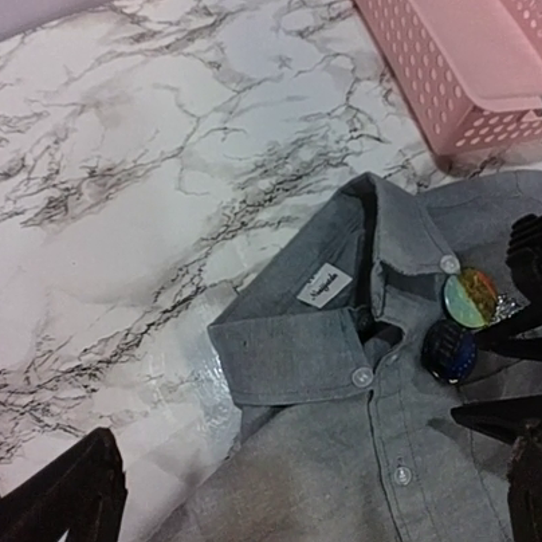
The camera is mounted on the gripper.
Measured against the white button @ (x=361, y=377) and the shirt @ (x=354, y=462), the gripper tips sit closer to the white button.
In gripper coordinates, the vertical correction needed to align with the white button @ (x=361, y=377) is 3.3 inches down.
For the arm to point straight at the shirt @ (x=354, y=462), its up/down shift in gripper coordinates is 5.6 inches down.
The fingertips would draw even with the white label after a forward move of 7.9 inches.
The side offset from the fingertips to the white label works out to 0.3 inches to the right.
